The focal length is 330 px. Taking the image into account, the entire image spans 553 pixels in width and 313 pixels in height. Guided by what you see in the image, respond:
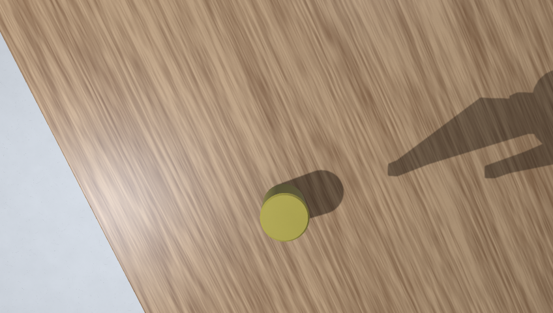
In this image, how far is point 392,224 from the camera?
0.962 ft

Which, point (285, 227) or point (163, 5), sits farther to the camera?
point (163, 5)

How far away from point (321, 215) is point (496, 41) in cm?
21.2

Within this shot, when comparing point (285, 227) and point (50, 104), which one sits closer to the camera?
point (285, 227)

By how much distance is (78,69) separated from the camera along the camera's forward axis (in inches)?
11.22

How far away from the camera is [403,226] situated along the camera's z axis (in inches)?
11.55

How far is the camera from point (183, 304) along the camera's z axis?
0.987 ft

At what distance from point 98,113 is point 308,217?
8.03 inches

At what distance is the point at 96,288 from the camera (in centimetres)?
103.8

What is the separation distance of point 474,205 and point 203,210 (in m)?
0.242

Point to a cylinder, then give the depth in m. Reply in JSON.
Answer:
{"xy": [284, 213], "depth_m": 0.247}

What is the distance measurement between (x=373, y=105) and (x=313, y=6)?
3.92 inches

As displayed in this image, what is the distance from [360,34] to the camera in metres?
0.281

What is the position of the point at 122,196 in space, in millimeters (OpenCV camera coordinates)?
(-138, 36, 294)

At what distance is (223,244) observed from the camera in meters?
0.296

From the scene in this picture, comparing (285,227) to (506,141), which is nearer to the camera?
(285,227)

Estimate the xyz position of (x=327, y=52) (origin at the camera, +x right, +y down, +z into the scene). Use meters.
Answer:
(0.044, -0.090, 0.282)

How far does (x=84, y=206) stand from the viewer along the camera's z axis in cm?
101.8
